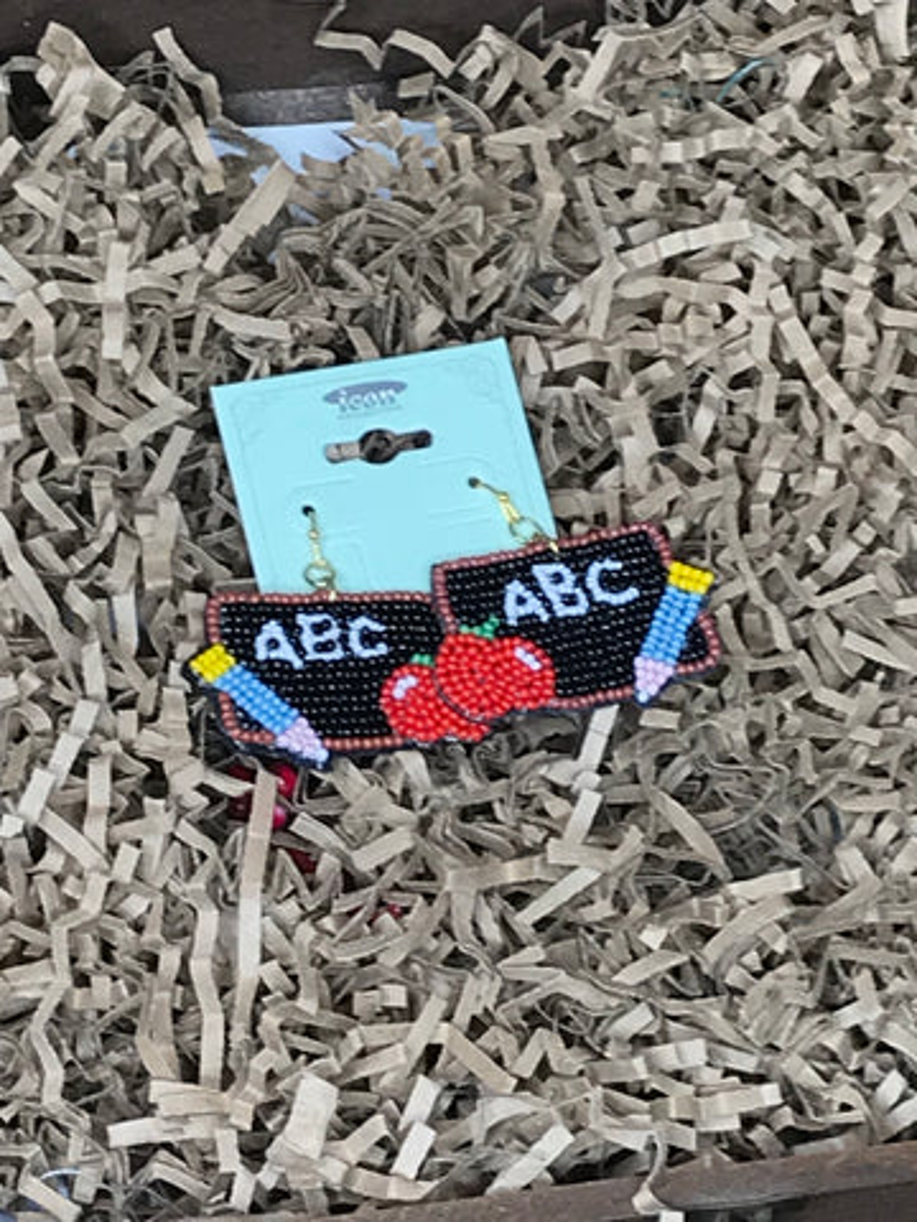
[INFO] distance camera to the gold earring hook at column 515, row 518: 49.8 centimetres.
[INFO] 3D distance between the gold earring hook at column 515, row 518 and the beaded earring at column 324, row 668: 4.7 centimetres.
[INFO] the pair of beaded earrings camera distance: 48.4 centimetres.
[INFO] the black beaded chalkboard at column 574, row 607 depth: 49.0 centimetres.
[INFO] camera-to-surface at column 844, row 714 distance: 49.6 centimetres.
[INFO] spatial distance the red beaded apple at column 492, row 673 to the surface at column 263, row 375: 7.2 centimetres.
[INFO] the surface at column 263, row 375 camera range: 50.0 centimetres.
[INFO] the beaded earring at column 324, row 668 camera distance: 48.3 centimetres.
